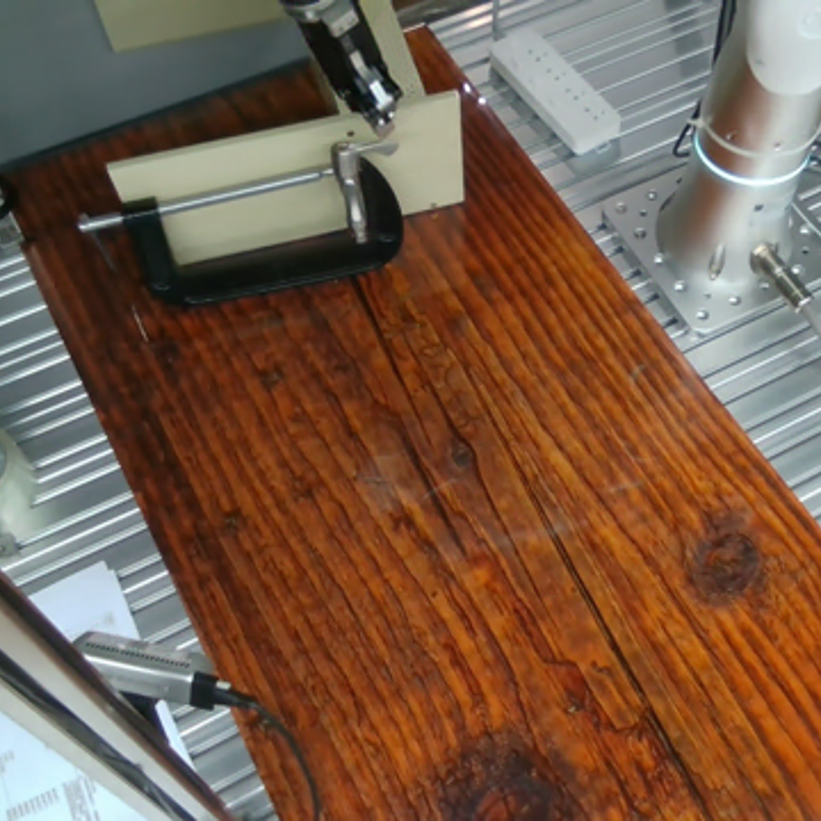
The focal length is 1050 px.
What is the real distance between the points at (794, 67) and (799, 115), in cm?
6.7
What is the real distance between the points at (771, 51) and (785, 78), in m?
0.039
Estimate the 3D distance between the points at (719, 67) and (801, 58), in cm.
10.2
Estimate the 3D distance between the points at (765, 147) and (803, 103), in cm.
6.1
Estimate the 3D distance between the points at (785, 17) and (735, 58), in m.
0.092
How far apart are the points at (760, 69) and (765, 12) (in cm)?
7.2
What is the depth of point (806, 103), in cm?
101.5
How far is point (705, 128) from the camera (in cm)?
109.7
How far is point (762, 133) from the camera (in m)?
1.045
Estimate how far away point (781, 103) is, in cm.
101.0
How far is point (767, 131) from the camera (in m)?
1.042
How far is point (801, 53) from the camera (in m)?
0.952
